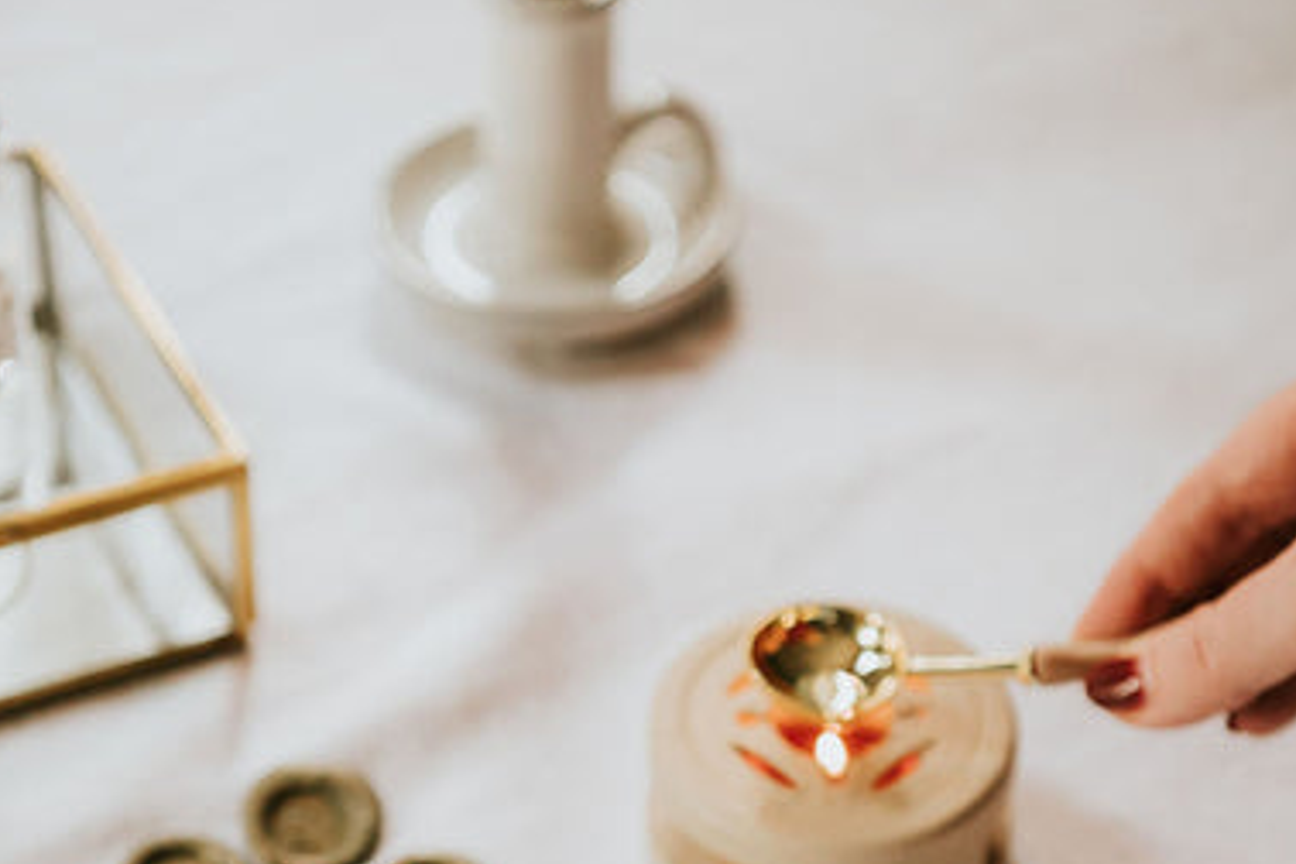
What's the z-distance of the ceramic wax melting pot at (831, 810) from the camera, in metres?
About 0.775 metres
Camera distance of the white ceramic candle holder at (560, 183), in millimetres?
About 916 millimetres
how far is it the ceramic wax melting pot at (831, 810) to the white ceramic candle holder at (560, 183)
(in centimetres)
About 21.2 centimetres
